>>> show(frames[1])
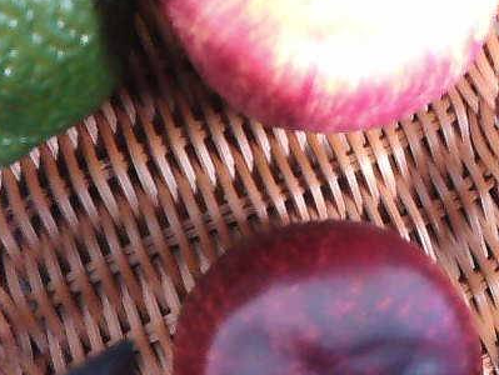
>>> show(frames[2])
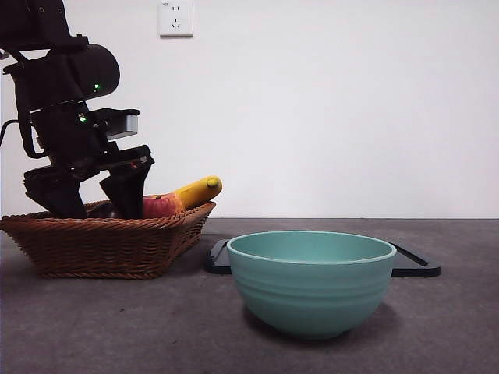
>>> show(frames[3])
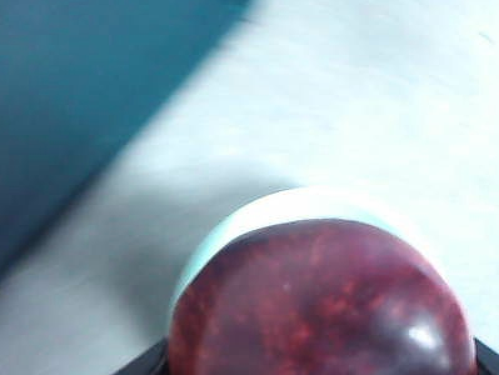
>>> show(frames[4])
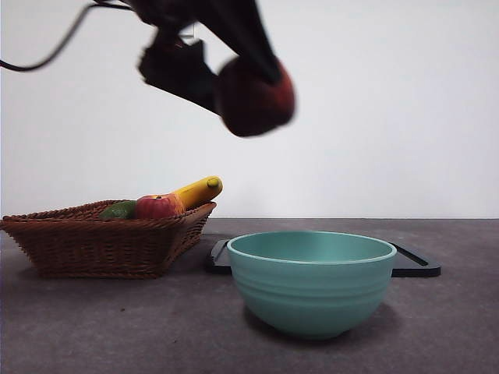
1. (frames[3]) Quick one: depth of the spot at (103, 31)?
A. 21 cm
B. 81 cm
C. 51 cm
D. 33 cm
D
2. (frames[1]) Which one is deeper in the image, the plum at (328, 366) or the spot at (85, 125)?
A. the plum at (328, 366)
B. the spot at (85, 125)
B
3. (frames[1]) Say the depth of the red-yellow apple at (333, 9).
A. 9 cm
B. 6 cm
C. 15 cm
A
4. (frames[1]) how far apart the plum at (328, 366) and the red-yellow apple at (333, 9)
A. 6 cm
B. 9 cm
A
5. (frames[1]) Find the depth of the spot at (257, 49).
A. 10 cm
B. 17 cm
A
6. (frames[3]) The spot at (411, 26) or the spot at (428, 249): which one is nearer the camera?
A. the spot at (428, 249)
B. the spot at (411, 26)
A
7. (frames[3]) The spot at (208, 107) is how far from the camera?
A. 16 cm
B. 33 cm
B
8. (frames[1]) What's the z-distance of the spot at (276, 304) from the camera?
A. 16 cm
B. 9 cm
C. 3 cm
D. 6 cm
B
